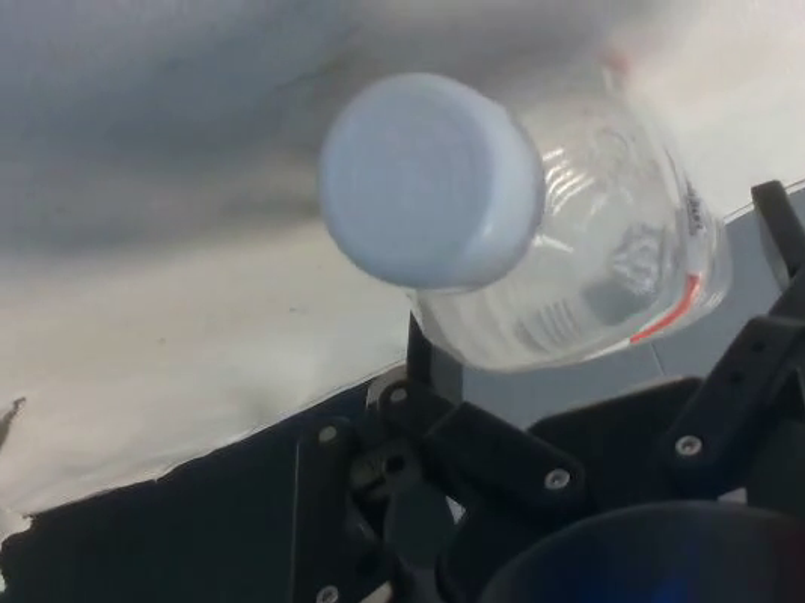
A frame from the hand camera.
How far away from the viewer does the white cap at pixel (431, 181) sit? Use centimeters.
13.5 cm, roughly.

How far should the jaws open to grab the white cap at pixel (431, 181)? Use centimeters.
My estimate is 3.5 cm.

